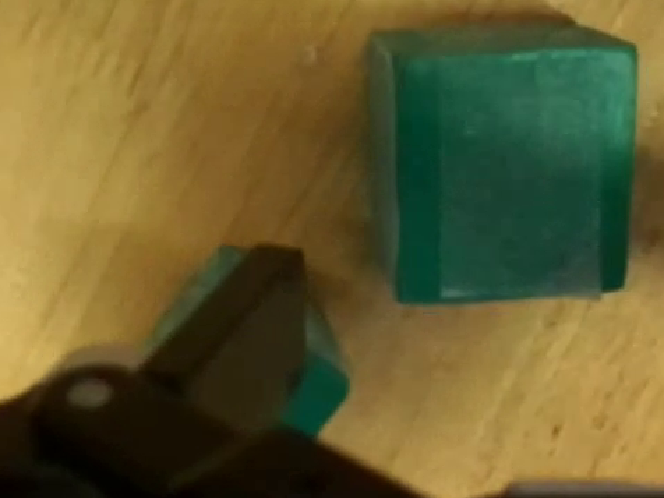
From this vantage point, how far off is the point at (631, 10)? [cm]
17.6 centimetres
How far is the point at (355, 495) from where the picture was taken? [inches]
3.4 inches
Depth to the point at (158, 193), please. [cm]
17.9 centimetres
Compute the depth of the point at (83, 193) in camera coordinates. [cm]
17.8 centimetres
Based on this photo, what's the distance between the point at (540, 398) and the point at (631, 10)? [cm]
7.6 centimetres
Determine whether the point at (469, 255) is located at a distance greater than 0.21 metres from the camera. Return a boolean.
False
